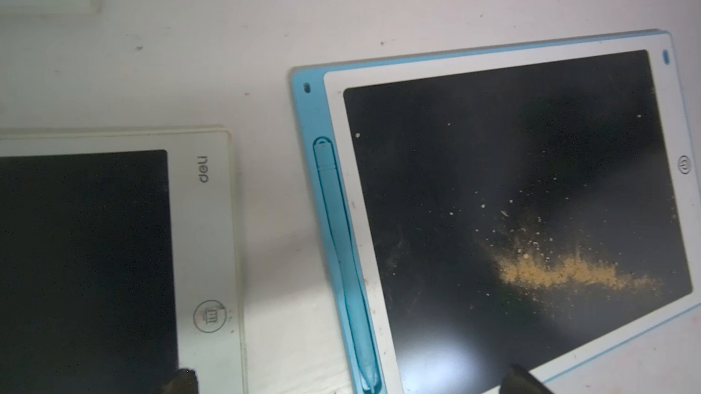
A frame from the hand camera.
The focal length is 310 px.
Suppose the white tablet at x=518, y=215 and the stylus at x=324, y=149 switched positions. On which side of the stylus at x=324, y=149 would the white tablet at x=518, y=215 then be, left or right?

Left

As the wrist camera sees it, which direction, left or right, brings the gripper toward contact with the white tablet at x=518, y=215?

Right

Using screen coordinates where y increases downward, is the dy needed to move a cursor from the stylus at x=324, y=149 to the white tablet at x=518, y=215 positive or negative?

Positive

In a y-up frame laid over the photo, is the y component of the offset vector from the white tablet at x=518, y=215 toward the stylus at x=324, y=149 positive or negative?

Positive

